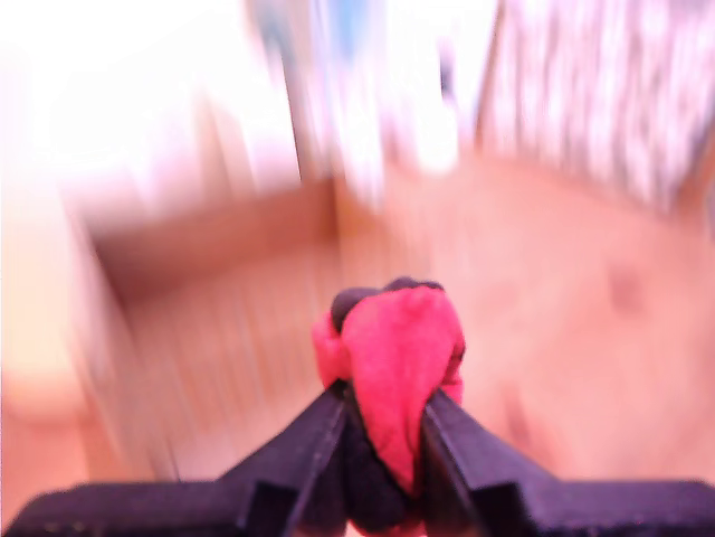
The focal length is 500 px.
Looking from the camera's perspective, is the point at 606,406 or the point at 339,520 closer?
the point at 339,520

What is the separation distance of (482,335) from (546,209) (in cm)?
24.8

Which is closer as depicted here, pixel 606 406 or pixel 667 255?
pixel 606 406

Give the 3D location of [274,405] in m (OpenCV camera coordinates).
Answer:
(-0.068, 0.104, 0.395)

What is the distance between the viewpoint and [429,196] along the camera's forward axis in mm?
670

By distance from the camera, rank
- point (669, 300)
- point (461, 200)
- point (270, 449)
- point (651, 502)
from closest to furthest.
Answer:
1. point (651, 502)
2. point (270, 449)
3. point (669, 300)
4. point (461, 200)

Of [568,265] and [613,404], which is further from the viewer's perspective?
[568,265]

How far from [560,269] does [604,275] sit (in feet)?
0.138

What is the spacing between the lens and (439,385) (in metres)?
0.113

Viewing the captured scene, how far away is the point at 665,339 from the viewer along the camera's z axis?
0.436 m

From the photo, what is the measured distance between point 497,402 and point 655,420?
0.365 ft

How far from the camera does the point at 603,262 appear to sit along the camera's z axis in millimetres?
530

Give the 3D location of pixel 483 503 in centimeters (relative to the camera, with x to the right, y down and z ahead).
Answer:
(1.6, 3.0, 6.6)

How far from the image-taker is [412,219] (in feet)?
2.049

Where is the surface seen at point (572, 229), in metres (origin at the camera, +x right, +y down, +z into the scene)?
(0.244, -0.050, 0.583)

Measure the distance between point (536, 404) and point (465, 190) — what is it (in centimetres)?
35.8

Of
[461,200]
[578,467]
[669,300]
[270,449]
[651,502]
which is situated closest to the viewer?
[651,502]

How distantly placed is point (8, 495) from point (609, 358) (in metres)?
0.473

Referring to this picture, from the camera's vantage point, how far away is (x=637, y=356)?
1.386 ft

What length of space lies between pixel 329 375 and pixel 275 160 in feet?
1.510

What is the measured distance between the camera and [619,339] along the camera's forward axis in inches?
17.29

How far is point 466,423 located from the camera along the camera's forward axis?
0.096 meters

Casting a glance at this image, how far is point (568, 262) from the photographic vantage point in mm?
534
